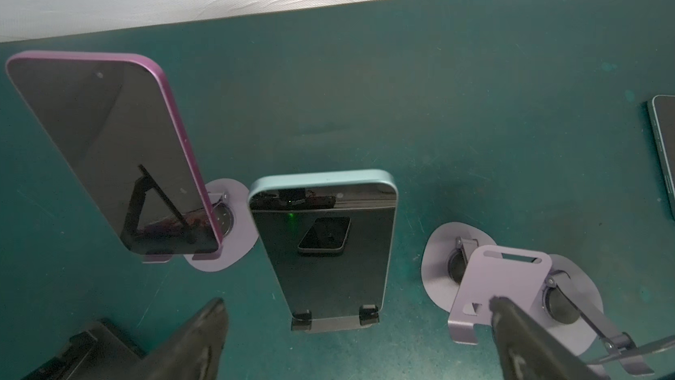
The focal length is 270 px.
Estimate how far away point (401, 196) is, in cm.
29.7
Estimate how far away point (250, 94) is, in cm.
32.3
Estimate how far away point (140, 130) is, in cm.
15.4
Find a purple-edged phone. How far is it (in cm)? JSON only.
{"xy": [100, 100], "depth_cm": 14.3}
